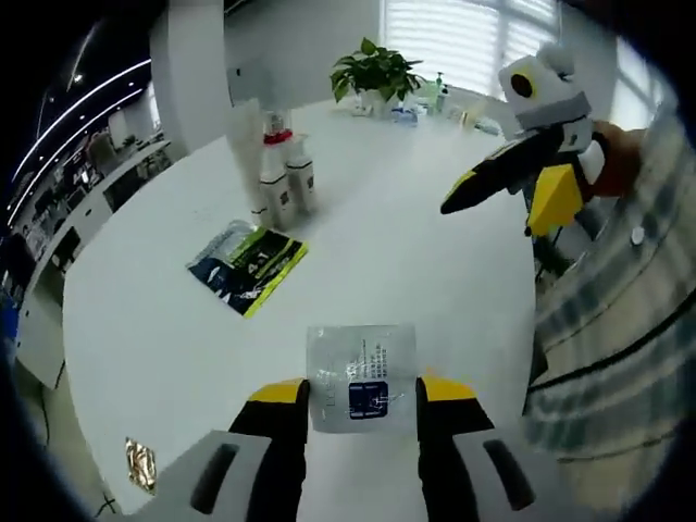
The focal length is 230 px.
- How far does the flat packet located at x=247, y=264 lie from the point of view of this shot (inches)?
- The flat packet located at x=247, y=264 sits about 10.6 in away.
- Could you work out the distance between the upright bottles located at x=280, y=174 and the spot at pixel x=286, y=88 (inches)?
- Approximately 114.0 in.
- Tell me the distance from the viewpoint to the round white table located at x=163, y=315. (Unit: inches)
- Close to 8.5 in.
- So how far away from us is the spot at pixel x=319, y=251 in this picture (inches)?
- Roughly 11.1 in from the viewpoint.
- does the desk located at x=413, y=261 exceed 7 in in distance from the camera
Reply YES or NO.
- YES.
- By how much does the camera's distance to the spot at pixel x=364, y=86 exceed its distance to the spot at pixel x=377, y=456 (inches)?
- Around 22.7 in, I think.
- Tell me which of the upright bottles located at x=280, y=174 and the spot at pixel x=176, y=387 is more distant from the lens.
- The upright bottles located at x=280, y=174, by depth.
